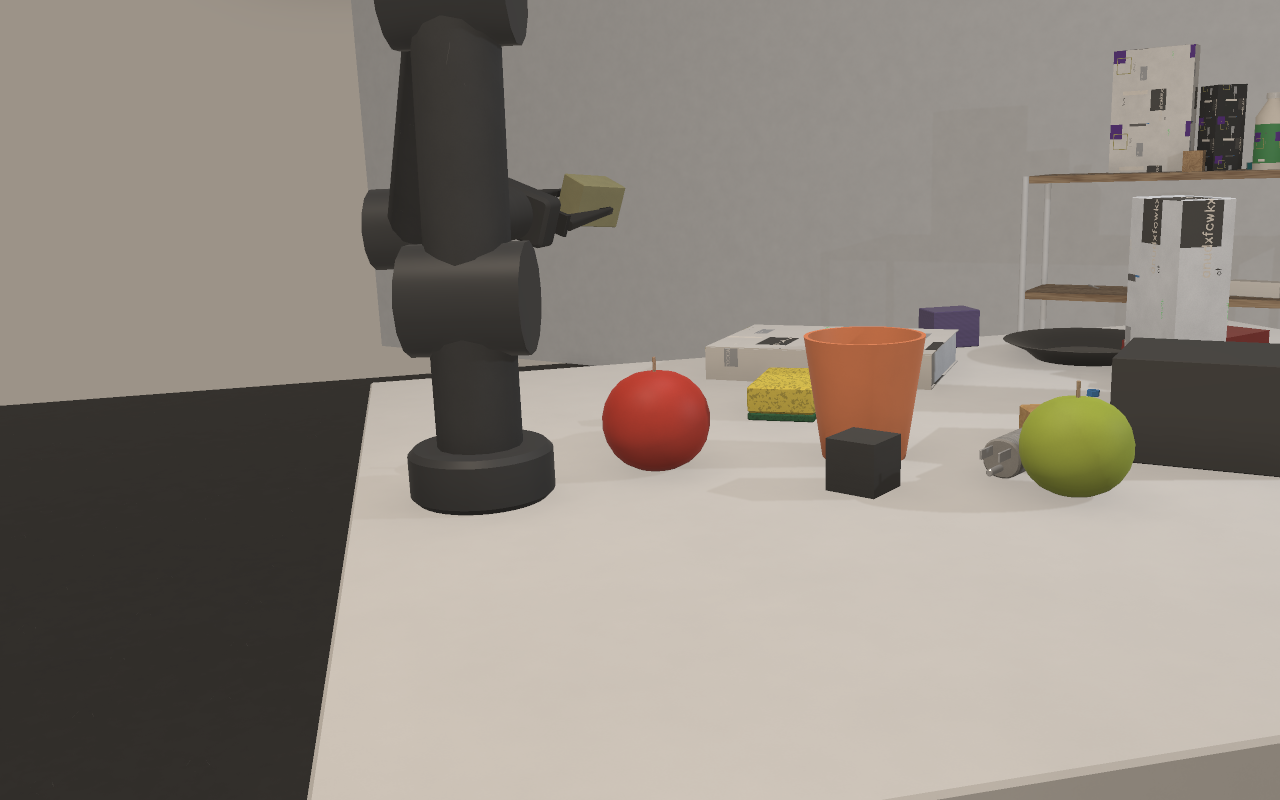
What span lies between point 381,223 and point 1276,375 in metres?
0.694

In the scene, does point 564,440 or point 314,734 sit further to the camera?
point 314,734

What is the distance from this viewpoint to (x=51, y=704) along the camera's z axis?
2094 mm

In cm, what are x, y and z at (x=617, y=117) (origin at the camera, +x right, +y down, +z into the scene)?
(-10.5, -131.3, 508.2)

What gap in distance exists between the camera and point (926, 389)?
1.001 m

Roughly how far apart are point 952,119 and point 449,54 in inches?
151.63

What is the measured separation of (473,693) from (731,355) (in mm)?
663

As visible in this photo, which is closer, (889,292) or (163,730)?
(163,730)

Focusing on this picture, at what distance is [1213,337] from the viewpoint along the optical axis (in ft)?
2.777

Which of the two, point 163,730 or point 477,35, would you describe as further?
point 163,730

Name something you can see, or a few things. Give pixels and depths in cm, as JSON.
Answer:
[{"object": "block", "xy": [953, 320], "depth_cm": 120.4}, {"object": "sponge", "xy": [781, 396], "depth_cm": 89.7}]

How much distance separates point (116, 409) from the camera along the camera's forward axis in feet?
15.916

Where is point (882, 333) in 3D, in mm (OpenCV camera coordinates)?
(179, -49, 806)

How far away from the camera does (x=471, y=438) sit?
694mm

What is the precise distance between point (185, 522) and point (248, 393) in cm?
201.0

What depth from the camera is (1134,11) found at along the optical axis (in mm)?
3739

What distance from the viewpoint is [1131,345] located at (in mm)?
778

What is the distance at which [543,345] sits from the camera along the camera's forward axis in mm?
5626
